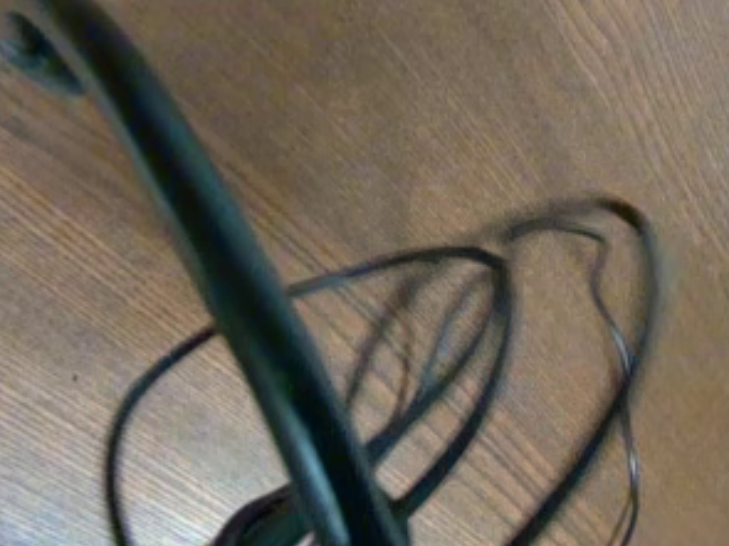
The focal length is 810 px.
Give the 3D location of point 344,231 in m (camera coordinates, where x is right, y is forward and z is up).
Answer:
(-0.006, 0.308, 0.015)

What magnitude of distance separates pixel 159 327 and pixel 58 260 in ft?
0.127

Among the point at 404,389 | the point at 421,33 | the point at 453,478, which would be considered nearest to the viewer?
the point at 421,33

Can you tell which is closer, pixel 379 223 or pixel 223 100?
pixel 223 100

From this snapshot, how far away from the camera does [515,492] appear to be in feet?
1.263

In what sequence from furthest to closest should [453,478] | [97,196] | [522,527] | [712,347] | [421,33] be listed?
[712,347], [522,527], [453,478], [421,33], [97,196]

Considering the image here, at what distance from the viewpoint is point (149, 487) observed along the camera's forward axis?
301 mm

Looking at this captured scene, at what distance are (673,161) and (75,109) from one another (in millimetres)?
262

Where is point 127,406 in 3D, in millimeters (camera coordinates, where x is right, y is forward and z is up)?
(-80, 289, -47)

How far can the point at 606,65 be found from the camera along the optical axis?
13.52 inches

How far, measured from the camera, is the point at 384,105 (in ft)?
0.992

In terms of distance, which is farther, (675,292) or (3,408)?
(675,292)

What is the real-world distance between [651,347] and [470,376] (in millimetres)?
113

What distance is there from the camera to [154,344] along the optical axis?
0.944ft

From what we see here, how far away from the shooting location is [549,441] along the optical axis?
38.6 cm

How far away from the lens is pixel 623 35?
0.343 meters

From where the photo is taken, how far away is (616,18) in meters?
0.339

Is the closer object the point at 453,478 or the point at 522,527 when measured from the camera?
the point at 453,478

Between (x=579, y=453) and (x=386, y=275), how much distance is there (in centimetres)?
15.6

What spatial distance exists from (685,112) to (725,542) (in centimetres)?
28.9

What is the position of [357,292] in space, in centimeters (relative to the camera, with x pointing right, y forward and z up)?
(-0.2, 31.7, -0.8)

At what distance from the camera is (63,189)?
0.263 m

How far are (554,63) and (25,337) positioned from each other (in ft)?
0.729
